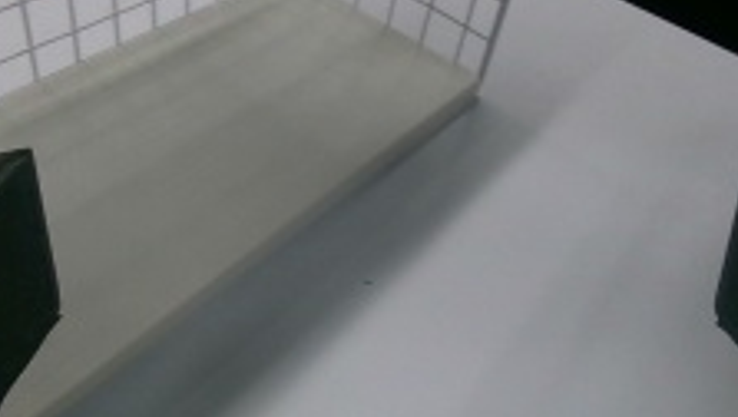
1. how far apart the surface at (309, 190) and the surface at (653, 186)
~19.8 cm.
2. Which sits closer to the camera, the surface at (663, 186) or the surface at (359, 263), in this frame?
The surface at (359, 263).
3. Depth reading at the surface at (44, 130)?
~32.6 cm.
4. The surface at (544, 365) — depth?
~30.4 cm.
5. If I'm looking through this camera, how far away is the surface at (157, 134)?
~33.7 cm.
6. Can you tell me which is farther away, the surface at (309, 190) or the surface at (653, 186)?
The surface at (653, 186).
